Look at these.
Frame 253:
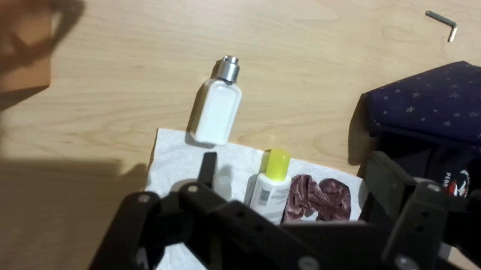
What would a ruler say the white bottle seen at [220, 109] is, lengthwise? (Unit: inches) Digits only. 3.2
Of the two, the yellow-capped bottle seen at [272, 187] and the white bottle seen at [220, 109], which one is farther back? yellow-capped bottle
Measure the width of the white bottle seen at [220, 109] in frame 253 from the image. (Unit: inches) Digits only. 1.6
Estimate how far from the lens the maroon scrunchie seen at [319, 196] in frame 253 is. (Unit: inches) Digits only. 12.2
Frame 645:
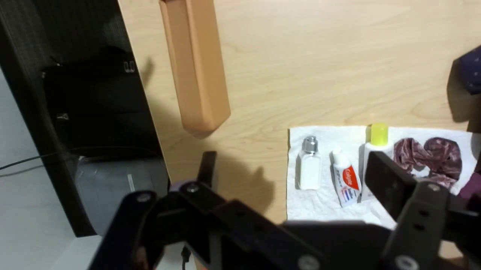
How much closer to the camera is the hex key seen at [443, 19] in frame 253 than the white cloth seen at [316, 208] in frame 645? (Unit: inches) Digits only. 4.1
